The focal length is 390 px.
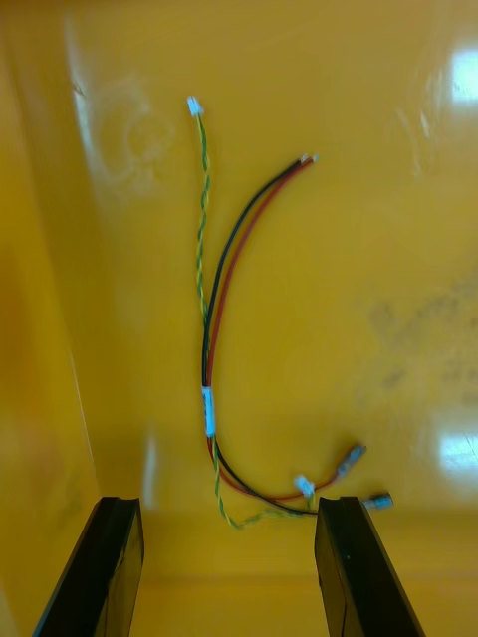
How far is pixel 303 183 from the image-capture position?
0.144m

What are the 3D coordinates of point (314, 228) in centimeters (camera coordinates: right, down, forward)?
(3.2, -3.4, 14.9)

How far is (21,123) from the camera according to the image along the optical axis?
0.467ft

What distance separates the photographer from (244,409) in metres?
0.173

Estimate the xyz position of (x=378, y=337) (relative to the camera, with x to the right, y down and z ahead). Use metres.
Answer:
(0.061, 0.008, 0.161)

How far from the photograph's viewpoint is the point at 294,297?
15.7 centimetres

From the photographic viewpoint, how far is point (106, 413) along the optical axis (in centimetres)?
17.8

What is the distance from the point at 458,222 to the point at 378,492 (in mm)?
124

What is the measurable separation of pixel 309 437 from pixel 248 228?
9.6cm

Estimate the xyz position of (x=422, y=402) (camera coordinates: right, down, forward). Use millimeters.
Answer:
(83, 36, 168)

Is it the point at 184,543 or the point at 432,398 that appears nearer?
the point at 432,398

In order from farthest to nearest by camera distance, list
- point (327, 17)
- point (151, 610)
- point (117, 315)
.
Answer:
point (151, 610) > point (117, 315) > point (327, 17)

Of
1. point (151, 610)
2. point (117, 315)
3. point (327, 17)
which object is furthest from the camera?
point (151, 610)

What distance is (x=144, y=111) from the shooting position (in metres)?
0.139

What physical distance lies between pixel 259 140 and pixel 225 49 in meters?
0.031

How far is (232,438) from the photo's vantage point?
17.8 centimetres

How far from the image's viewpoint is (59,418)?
163 millimetres

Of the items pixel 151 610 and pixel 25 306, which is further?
pixel 151 610

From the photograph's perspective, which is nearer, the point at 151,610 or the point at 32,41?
the point at 32,41

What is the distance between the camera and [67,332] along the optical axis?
0.167 metres

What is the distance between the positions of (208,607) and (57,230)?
191 millimetres

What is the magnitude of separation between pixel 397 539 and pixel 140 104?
0.734ft

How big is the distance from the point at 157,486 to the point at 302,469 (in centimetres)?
6.9
